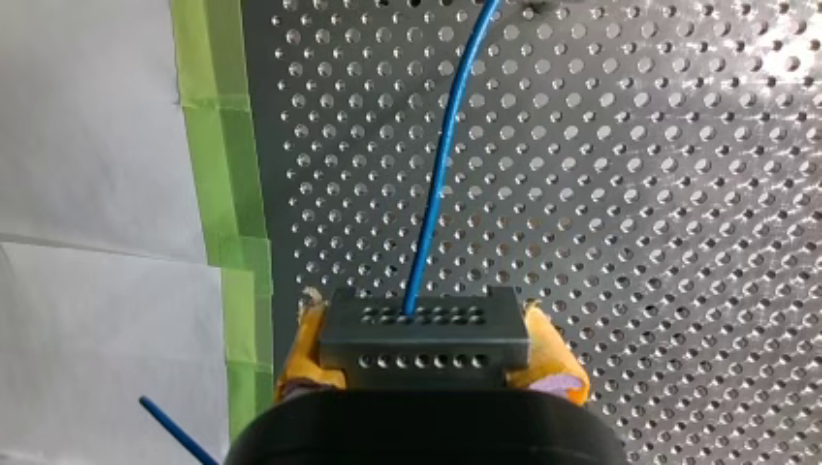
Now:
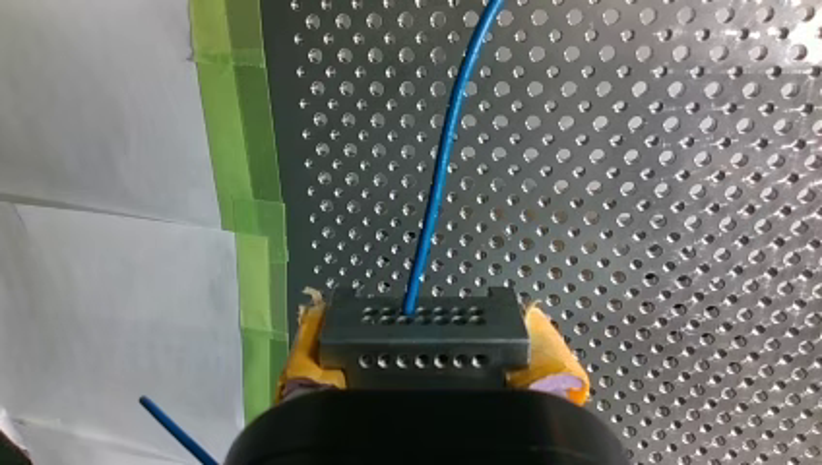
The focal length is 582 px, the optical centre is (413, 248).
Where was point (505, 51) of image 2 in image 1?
[478, 98]
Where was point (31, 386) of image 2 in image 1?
[14, 420]
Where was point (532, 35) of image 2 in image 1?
[503, 83]
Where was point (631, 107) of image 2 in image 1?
[596, 149]
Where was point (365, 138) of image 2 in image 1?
[347, 177]
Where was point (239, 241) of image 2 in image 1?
[225, 276]
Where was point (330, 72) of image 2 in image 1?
[313, 116]
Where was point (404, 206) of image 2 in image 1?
[385, 241]
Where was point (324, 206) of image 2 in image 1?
[308, 242]
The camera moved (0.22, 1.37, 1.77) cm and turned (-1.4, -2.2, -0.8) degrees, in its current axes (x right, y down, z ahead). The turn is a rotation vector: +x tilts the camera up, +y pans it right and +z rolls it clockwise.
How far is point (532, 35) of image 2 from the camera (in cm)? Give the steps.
Same point in image 1: (503, 83)
Lens distortion: small
Without the rotation = (503, 83) rotated by (1.4, 2.2, 0.8) degrees = (529, 68)
Shift in y = 68 − 35 = 33 px
Pixels from centre = 68 − 248 = -180 px
Depth = (focal length × move down − pixels from centre × move ahead) / shift = (582 × 1.37 − (-180) × 1.77) / 33 = (797.34 − (-318.6)) / 33 = 1115.94 / 33 = 33.8 cm
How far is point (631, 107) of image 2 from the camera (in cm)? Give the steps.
Same point in image 1: (596, 149)
Lens distortion: small
Without the rotation = (596, 149) rotated by (1.4, 2.2, 0.8) degrees = (623, 136)
Shift in y = 136 − 107 = 29 px
Pixels from centre = 136 − 248 = -112 px
Depth = (focal length × move down − pixels from centre × move ahead) / shift = (582 × 1.37 − (-112) × 1.77) / 29 = (797.34 − (-198.24)) / 29 = 995.58 / 29 = 34.3 cm
